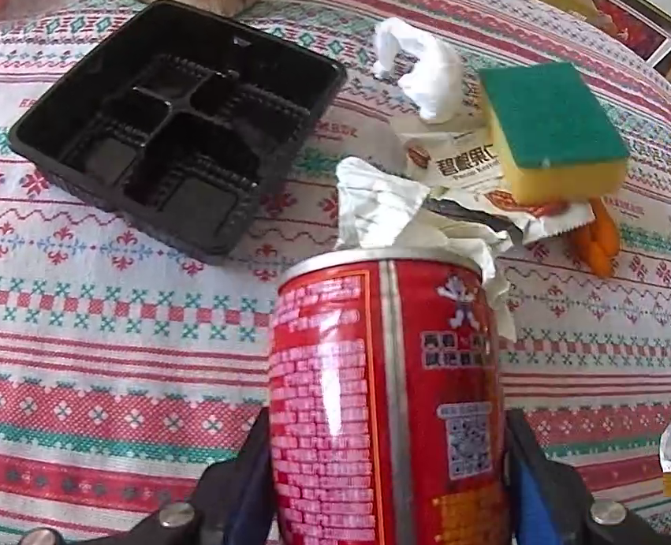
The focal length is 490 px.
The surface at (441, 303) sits 3.6 in from the camera.
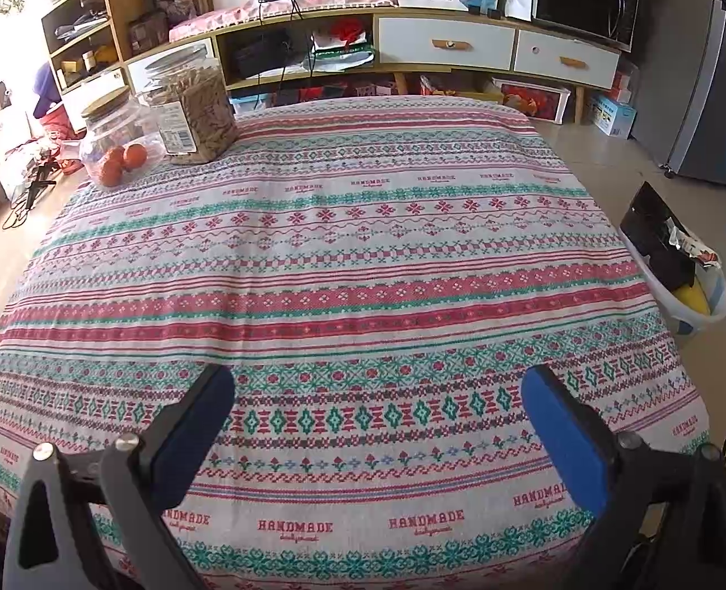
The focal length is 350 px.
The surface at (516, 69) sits 37.2 in from the camera.
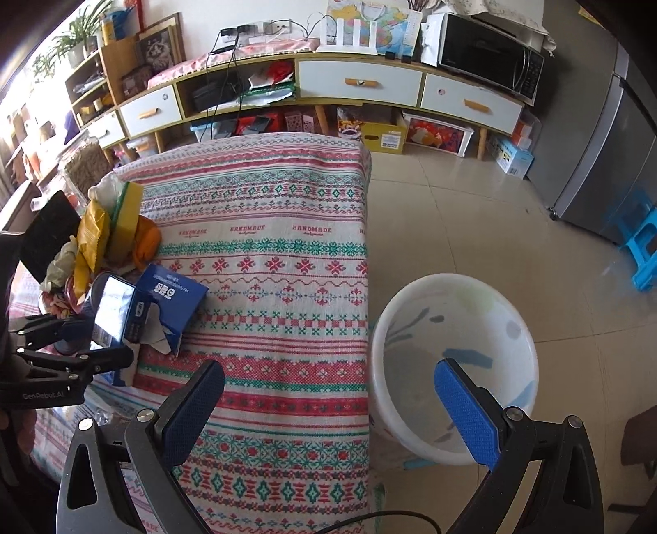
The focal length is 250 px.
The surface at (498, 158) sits 38.4 in from the camera.
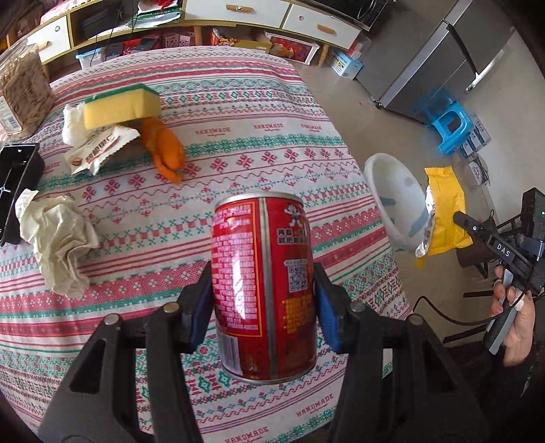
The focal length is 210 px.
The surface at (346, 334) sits 2.6 in from the camera.
